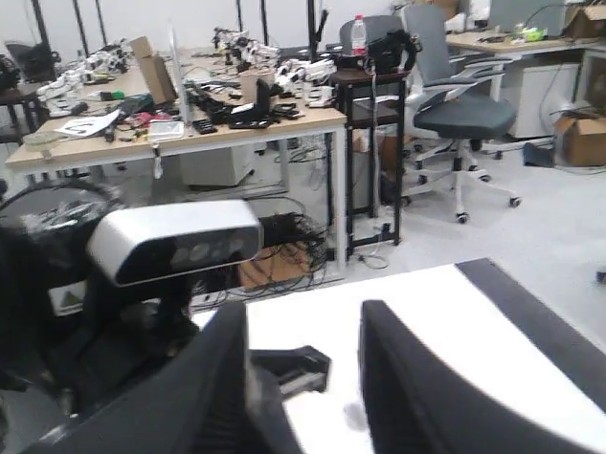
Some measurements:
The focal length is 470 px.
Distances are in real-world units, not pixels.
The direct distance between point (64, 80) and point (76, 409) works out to 241 cm.
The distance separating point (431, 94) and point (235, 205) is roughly 235 cm.
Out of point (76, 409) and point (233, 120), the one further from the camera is point (233, 120).
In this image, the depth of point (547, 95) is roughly 330 cm.
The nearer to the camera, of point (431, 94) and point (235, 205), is point (235, 205).
